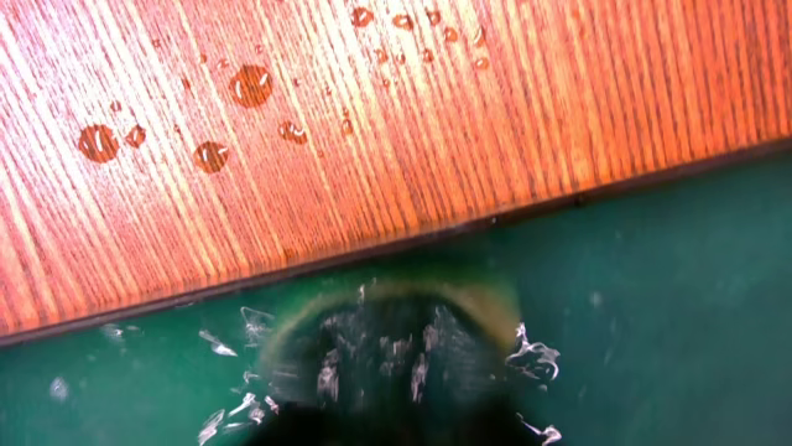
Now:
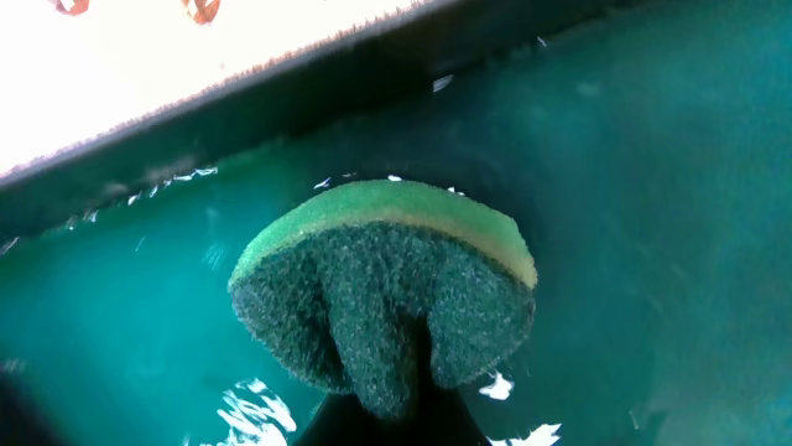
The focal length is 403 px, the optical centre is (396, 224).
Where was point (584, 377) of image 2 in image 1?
out of view
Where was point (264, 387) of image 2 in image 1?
out of view
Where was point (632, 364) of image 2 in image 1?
out of view
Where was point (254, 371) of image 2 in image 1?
out of view
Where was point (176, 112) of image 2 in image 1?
[175, 300]
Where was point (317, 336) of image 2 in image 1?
moved
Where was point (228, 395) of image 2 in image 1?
out of view
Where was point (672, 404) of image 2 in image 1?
out of view
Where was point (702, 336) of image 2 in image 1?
out of view
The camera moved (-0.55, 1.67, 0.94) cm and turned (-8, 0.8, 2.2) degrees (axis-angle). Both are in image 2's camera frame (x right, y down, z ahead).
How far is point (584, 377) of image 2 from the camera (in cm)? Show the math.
Same point in image 1: out of view, so can't triangulate
Estimated depth ≈ 10.5 cm
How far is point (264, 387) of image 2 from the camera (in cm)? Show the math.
Same point in image 1: out of view, so can't triangulate
Estimated depth ≈ 10.3 cm
